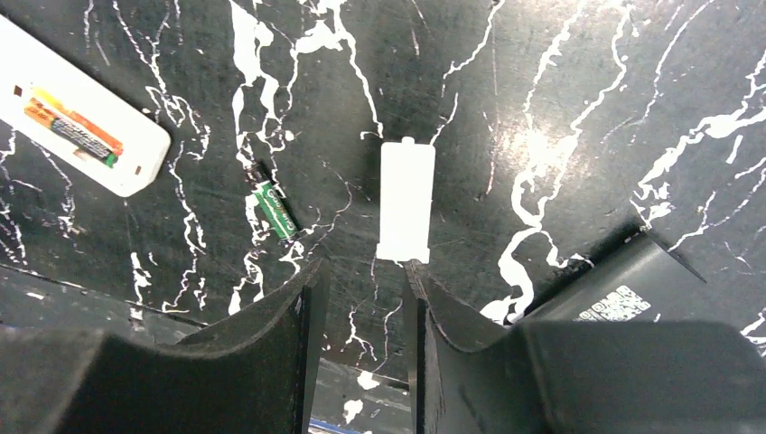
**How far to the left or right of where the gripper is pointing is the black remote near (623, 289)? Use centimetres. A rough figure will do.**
right: 12 cm

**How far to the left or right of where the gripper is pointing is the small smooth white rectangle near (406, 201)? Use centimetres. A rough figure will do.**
right: 2 cm

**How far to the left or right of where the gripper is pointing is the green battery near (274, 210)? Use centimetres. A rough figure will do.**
left: 5 cm

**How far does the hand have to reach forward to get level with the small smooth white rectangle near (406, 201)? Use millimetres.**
46 mm

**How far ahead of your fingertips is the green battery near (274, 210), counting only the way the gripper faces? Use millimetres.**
47 mm

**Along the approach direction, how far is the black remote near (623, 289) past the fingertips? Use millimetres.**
7 mm

